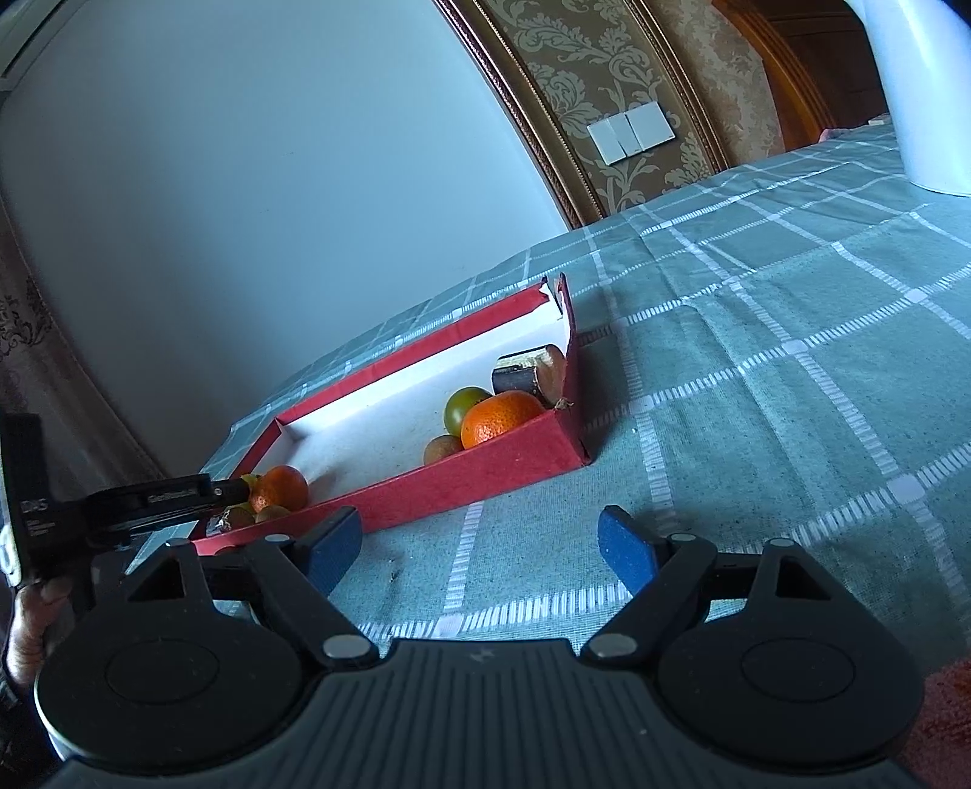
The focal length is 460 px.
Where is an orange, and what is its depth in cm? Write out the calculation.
Pixel: (510, 409)
Edges: (461, 431), (535, 398)
Span in the image = √((535 - 461)² + (431 - 398)²) = 81 px
Real span ≈ 4.0 cm
Distance from the camera = focal length · real span / span in the image = 460 · 4.0 / 81 = 22.7 cm
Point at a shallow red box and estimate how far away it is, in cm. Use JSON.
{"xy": [358, 436], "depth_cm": 37.1}
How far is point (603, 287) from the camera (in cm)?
38.1
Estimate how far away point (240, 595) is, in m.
0.08
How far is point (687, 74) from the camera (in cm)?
69.5
